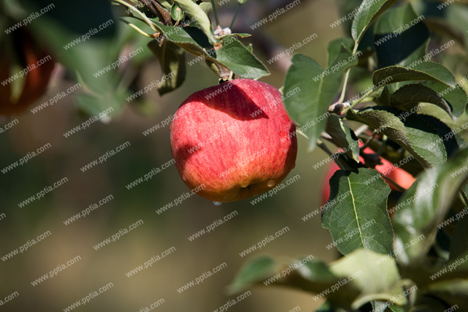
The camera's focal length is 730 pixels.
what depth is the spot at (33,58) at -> around 51.4 centimeters
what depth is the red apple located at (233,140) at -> around 44.1 centimeters
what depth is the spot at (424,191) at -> around 37.2 centimeters
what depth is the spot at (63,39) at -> around 33.5 centimeters
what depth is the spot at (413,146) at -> around 43.5 centimeters
